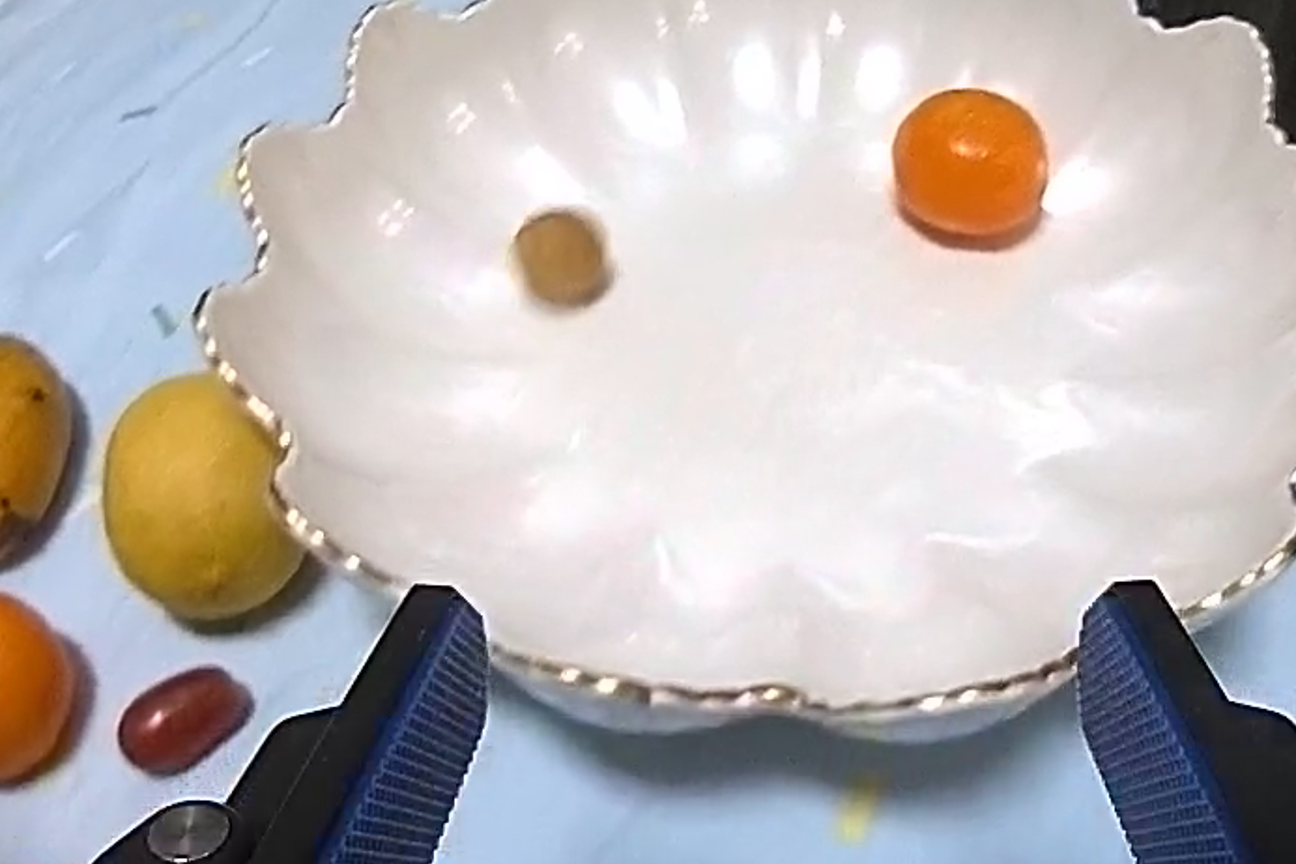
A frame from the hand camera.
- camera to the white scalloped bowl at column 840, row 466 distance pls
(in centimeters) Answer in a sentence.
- The estimated depth of the white scalloped bowl at column 840, row 466 from the camera is 28.3 centimeters.
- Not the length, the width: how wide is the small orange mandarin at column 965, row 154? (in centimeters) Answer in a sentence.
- The estimated width of the small orange mandarin at column 965, row 154 is 4.5 centimeters.
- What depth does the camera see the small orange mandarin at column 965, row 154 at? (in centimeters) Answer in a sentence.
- Along the camera's viewing axis, the small orange mandarin at column 965, row 154 is 32.0 centimeters out.
